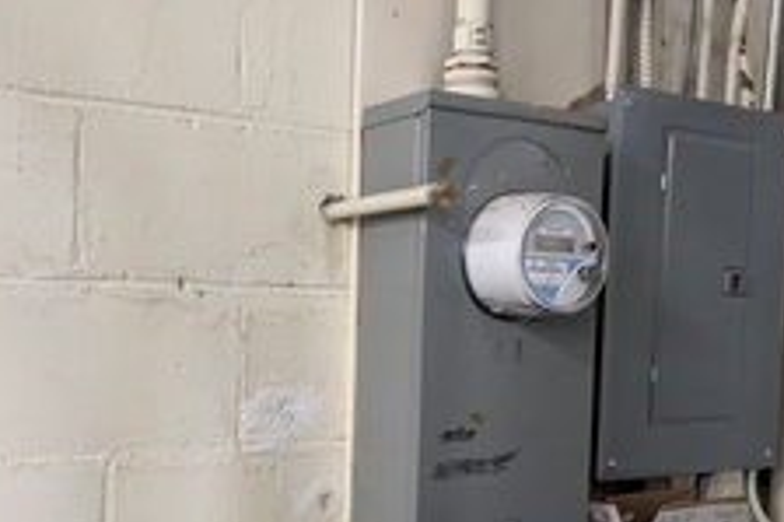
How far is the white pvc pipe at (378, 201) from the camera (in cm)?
110.5
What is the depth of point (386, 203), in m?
1.094
